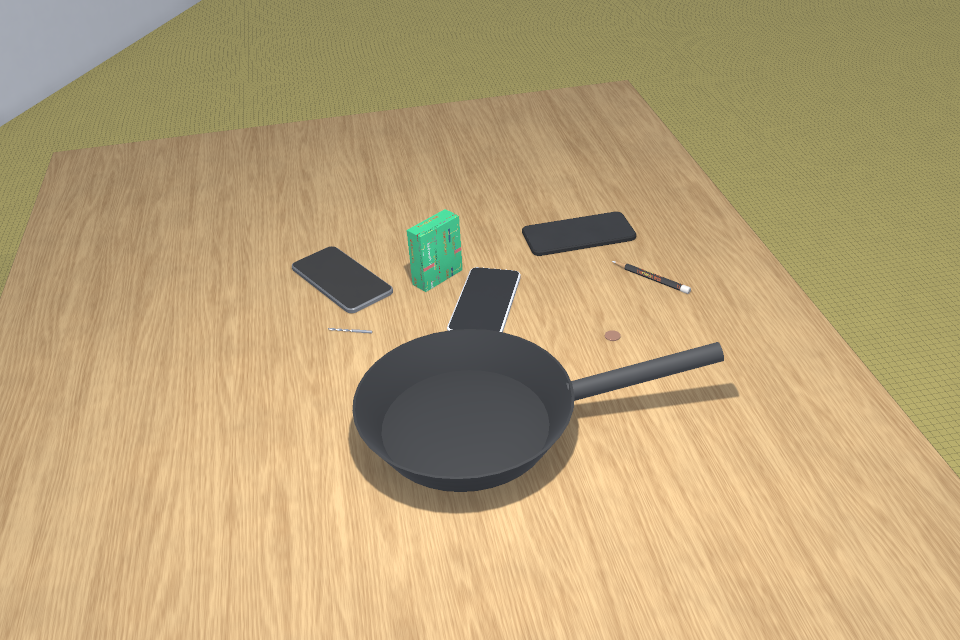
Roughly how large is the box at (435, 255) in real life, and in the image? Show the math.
Physical span ≈ 9.2 cm
Opposite edges: (431, 216), (439, 283)
Span in pixels = √((439 − 431)² + (283 − 216)²) = 67 px
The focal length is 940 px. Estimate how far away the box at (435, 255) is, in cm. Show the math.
Distance = focal length × physical span ÷ span in pixels = 940 × 9.2 ÷ 67 = 129.1 cm
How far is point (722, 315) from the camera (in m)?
1.180
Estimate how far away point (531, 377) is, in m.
1.079
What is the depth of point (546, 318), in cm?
119.1
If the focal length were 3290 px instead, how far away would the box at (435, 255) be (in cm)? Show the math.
Distance = focal length × physical span ÷ span in pixels = 3290 × 9.2 ÷ 67 = 451.8 cm
